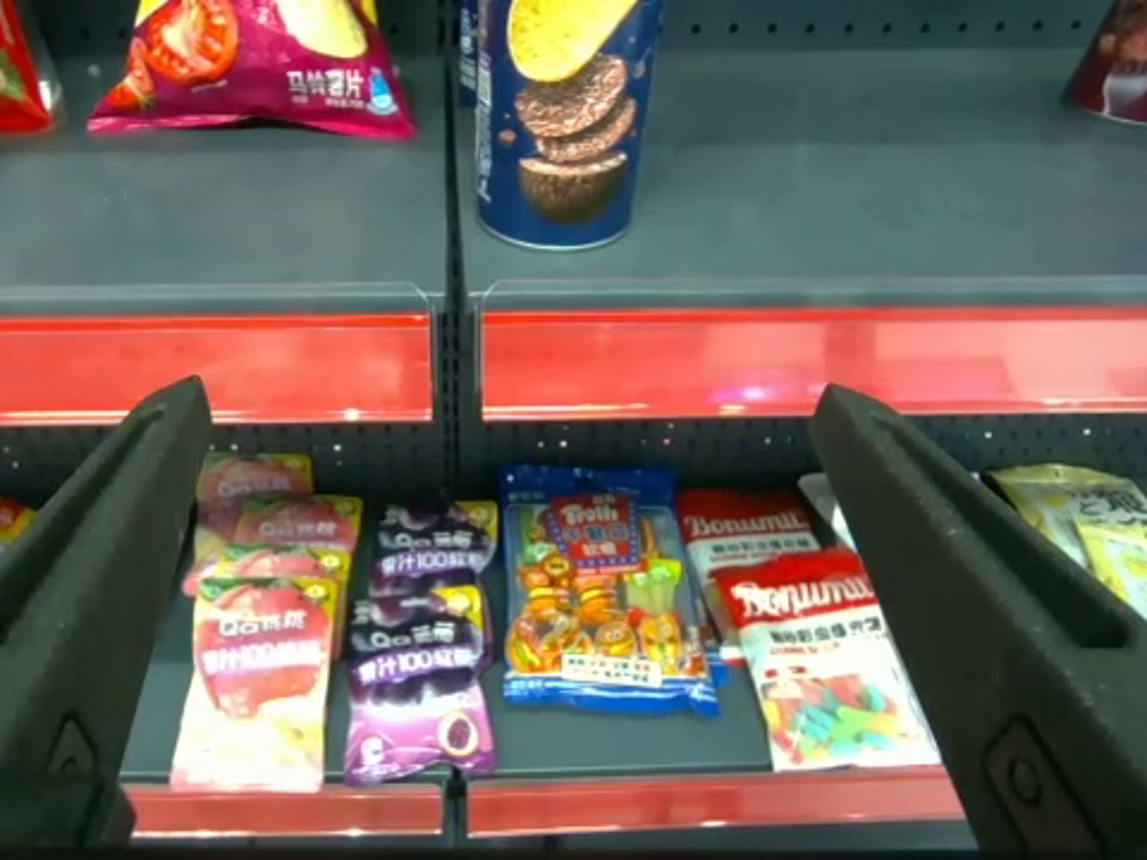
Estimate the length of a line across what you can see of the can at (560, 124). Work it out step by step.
True size ≈ 6.2 cm
Edges: (476, 124), (641, 124)
Apparent size = 641 - 476 = 165 px
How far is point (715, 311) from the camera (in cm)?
27.3
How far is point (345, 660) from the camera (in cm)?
62.1
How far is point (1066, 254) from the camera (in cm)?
29.4
